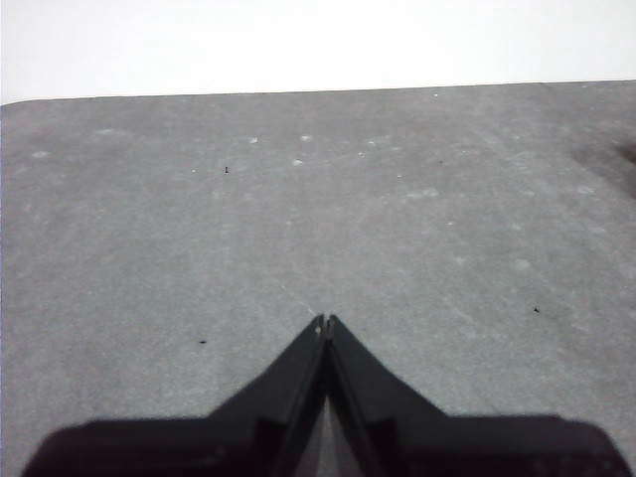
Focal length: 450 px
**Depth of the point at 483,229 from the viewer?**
0.38m.

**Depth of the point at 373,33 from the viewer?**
0.67m.

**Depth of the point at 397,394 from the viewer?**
0.09m.

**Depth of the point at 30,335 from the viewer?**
0.28m.

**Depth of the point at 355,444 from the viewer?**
0.08m.

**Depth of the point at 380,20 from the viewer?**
0.66m.

